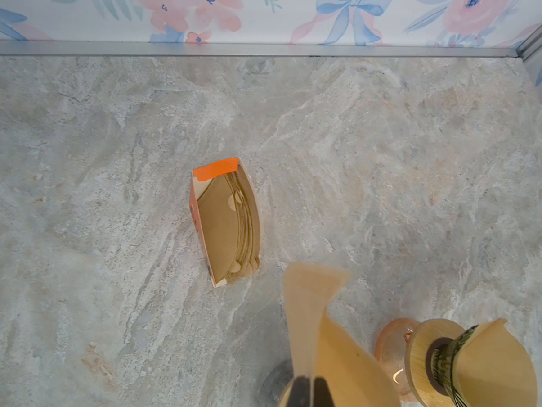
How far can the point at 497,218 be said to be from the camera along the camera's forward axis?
1.701 ft

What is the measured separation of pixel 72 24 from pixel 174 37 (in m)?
0.134

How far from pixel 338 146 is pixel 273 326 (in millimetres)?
290

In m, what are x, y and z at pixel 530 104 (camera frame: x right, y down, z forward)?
(0.595, -0.213, 0.625)

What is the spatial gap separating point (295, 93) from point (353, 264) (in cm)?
29.0

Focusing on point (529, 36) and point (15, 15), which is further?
point (529, 36)

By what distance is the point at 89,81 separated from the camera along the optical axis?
482mm

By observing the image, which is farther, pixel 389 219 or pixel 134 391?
pixel 389 219

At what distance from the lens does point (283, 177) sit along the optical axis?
0.481 m

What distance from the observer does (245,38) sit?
1.830 ft

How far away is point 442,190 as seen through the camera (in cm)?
51.8

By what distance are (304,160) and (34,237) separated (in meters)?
0.364

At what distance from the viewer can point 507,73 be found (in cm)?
64.2

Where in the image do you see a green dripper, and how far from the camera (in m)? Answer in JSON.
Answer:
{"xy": [444, 364], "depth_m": 0.290}

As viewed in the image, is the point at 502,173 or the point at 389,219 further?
the point at 502,173

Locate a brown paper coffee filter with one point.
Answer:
[346, 387]

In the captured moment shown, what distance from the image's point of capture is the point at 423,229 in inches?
19.22

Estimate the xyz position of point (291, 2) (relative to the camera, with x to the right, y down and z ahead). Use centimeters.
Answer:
(3.8, -30.6, 51.1)

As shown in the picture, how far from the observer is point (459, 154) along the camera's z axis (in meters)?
0.550
